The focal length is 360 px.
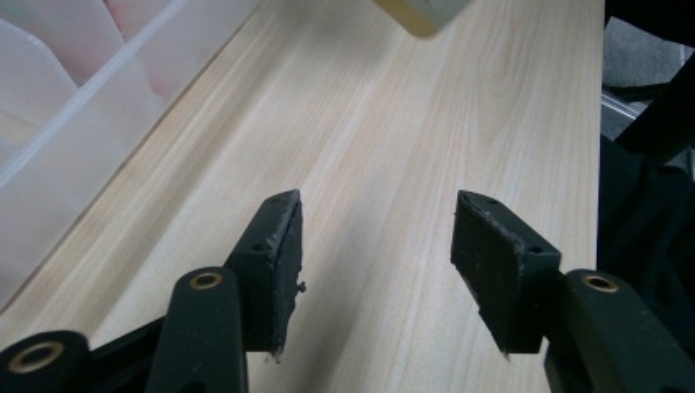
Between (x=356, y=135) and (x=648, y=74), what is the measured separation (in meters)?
1.64

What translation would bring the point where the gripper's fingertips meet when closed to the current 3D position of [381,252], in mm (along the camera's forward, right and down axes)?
(45, 5, 19)

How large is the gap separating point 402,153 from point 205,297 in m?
0.14

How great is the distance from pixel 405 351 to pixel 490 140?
12.4 centimetres

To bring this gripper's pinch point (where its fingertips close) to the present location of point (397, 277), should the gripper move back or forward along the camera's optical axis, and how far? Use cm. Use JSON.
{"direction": "forward", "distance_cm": 4.1}

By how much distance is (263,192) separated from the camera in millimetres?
159

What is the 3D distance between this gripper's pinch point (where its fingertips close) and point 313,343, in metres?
0.06

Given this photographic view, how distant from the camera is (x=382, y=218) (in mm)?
165

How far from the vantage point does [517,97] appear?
218 mm

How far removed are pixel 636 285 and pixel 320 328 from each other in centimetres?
21.9

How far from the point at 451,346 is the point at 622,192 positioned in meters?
0.24

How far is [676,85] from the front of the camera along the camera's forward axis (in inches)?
14.60

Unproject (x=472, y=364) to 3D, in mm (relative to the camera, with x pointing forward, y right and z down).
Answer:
(144, 52, 69)

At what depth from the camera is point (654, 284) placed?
228 millimetres

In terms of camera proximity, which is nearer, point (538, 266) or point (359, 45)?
point (538, 266)

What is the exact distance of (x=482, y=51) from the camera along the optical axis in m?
0.23

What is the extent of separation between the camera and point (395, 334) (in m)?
0.14

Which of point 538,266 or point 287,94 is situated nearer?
point 538,266

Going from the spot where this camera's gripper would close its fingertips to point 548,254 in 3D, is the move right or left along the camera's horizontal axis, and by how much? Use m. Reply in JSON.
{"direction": "right", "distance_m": 0.030}

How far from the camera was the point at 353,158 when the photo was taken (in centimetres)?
17.6

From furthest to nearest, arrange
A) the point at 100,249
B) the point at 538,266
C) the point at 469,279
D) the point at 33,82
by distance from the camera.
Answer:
the point at 100,249 → the point at 33,82 → the point at 469,279 → the point at 538,266

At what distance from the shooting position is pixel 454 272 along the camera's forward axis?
0.16 metres

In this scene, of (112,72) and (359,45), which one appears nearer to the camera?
(112,72)

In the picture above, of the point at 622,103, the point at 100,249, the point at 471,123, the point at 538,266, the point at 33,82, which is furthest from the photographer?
the point at 622,103

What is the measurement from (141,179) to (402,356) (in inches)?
5.14

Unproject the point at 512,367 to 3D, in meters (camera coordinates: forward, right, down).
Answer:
(0.146, 0.069, 0.071)

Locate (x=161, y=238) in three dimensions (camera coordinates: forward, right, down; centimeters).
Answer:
(14.2, -7.4, 1.7)
